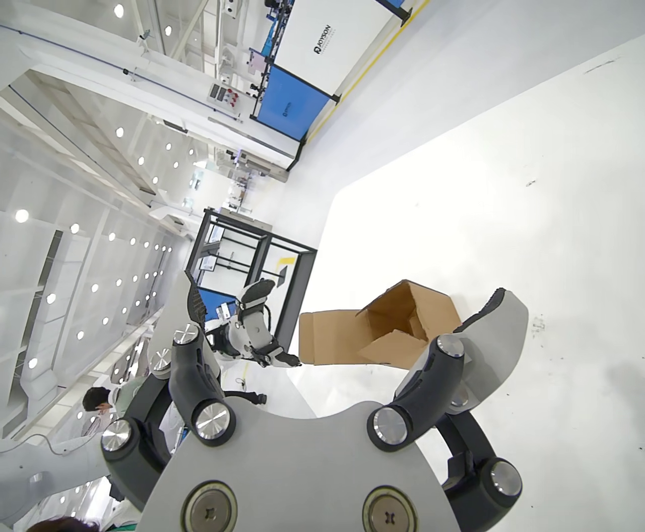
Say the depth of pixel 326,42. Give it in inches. Roughly 102.1 in
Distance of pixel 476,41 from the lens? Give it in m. Roughly 1.185 m
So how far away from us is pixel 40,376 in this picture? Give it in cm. Roughly 398.0 cm
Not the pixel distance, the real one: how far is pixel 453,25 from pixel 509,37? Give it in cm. Roughly 65.5 cm
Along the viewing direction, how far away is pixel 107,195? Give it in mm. Roughly 4586 mm
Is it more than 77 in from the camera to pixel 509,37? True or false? False
